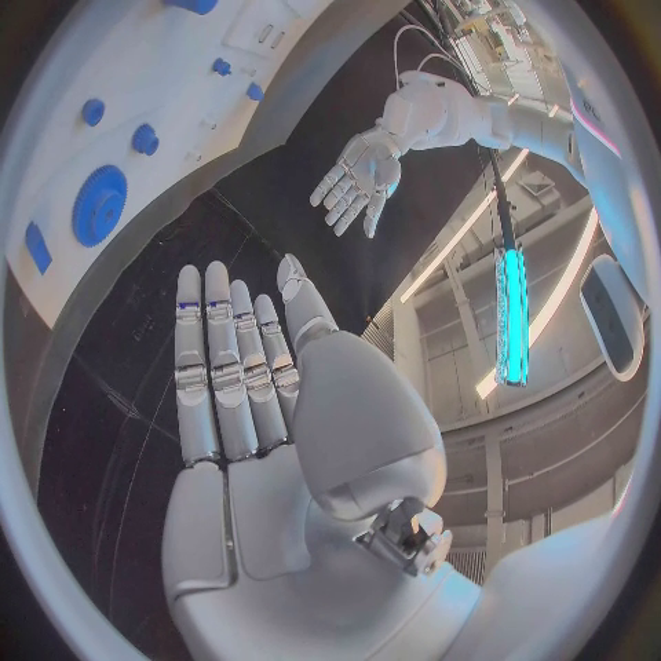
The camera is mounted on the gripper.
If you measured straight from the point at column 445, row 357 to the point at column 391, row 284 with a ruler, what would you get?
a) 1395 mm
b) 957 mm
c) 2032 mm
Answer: c)
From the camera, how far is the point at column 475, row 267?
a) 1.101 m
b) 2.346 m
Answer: b)
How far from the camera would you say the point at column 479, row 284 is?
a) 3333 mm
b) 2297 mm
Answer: b)
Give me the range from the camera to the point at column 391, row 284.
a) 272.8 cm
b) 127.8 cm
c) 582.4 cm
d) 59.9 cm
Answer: b)
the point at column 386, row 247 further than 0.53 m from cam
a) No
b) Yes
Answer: b)
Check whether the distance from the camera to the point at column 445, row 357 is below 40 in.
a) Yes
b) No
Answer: b)
